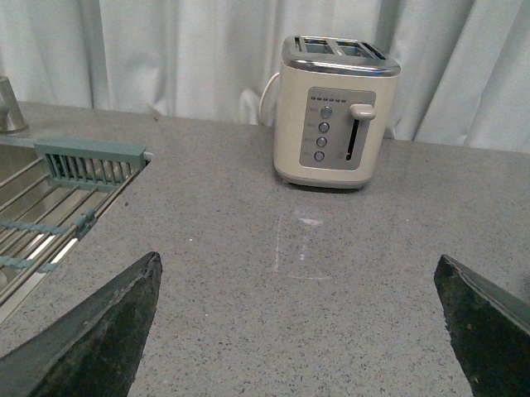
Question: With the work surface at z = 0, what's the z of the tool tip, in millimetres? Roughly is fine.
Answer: 185

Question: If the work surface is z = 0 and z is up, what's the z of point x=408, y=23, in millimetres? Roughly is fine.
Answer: 217

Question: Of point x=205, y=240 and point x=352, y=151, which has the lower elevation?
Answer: point x=205, y=240

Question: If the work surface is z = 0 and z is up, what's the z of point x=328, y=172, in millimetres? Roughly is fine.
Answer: 40

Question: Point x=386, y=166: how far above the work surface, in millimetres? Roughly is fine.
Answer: 0

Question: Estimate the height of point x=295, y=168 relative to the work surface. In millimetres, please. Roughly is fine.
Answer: 40

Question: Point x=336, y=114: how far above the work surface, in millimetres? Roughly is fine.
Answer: 124

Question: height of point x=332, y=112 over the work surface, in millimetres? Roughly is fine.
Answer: 126

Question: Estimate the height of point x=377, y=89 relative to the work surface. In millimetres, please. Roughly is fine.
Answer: 158

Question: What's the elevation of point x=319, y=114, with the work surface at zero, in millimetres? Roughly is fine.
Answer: 122

